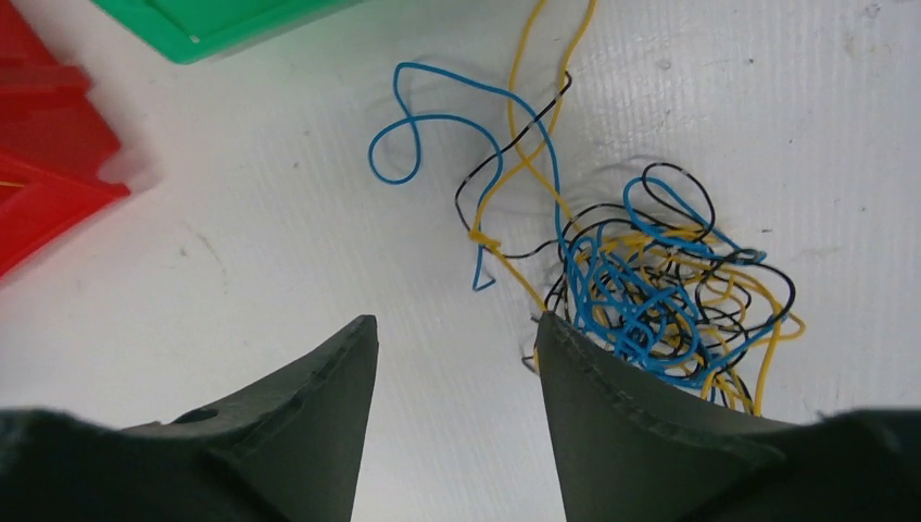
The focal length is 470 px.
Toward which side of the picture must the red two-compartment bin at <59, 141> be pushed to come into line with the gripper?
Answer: right
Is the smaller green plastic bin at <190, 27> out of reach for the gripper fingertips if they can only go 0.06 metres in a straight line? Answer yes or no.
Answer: yes
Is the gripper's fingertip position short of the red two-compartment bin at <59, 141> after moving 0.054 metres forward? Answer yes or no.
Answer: yes
